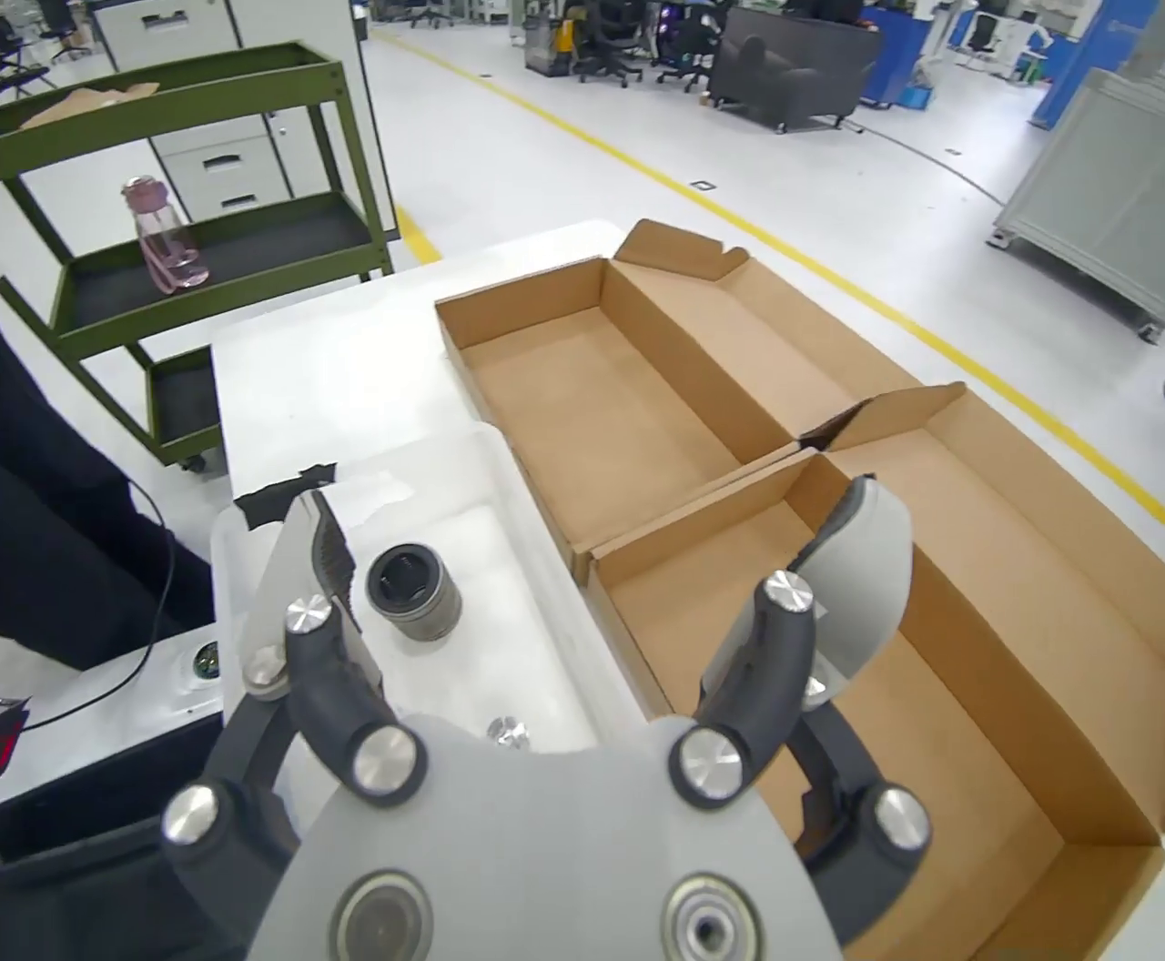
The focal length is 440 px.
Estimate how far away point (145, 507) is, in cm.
104.7
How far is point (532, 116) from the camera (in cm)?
277.0
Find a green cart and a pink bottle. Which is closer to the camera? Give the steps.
Green cart: at (182, 116), depth ≈ 63.3 cm
Pink bottle: at (165, 237), depth ≈ 85.0 cm
Comparison: 63.3 < 85.0
Closer: green cart
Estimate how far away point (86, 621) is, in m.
0.55
